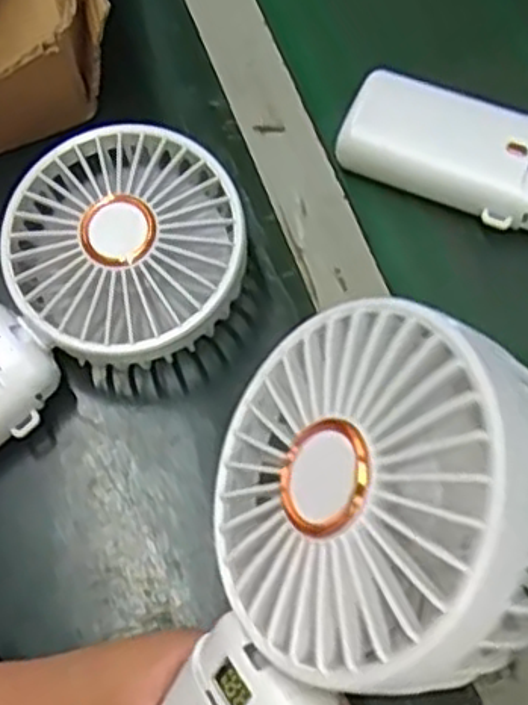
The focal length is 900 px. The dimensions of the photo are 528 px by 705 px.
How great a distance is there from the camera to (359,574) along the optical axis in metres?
0.201

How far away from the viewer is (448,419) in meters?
0.194

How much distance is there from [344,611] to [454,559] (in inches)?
1.23

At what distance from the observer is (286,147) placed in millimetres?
390

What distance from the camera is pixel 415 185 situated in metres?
0.374

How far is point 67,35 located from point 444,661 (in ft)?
0.832

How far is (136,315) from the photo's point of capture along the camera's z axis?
349mm

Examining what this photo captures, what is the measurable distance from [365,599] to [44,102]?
243 millimetres

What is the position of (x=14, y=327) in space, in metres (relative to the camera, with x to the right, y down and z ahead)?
(-0.092, -0.009, 0.324)

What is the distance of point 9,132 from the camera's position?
35.9 cm

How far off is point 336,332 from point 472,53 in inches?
10.17

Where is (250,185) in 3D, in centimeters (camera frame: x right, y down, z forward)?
(-0.6, -7.0, 37.3)

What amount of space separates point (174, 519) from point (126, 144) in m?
0.142

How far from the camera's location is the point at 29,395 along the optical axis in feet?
1.047

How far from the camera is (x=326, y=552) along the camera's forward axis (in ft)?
0.681

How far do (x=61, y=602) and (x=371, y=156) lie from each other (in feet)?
0.695

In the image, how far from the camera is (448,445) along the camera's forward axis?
0.192 meters

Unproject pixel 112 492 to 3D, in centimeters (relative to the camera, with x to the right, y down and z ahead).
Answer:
(-5.7, 5.2, 33.6)
